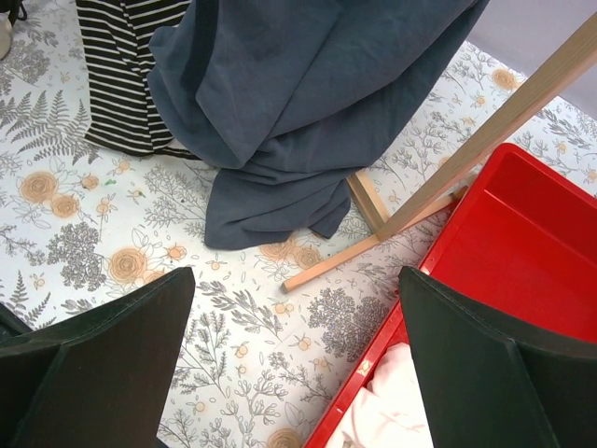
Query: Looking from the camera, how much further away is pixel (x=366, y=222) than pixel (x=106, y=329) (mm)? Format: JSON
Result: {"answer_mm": 377}
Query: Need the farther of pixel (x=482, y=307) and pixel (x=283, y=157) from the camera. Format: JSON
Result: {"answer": "pixel (x=283, y=157)"}
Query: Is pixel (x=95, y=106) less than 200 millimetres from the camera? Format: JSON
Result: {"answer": false}
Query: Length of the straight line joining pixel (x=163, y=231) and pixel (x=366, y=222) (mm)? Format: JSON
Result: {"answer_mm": 245}
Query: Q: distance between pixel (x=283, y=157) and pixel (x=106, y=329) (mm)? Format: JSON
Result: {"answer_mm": 320}
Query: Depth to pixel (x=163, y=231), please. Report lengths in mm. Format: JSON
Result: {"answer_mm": 430}
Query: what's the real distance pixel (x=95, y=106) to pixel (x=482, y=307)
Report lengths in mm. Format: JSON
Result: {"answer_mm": 473}
